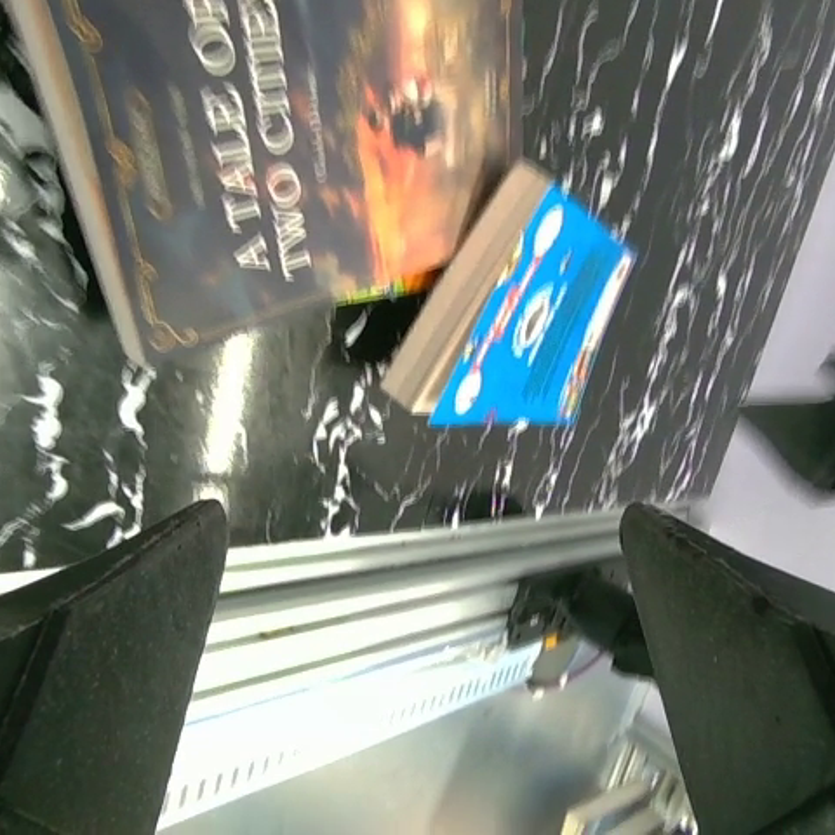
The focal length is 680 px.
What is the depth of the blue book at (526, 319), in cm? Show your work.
Actual span ≈ 13.6 cm
Endpoints: (462, 424), (591, 216)
Span in pixels = √((591 - 462)² + (424 - 216)²) = 245 px
Distance = focal length × actual span / span in pixels = 680 × 13.6 / 245 = 37.7 cm
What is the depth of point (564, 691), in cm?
71.7
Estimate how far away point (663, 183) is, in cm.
52.8
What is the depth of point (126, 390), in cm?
28.7
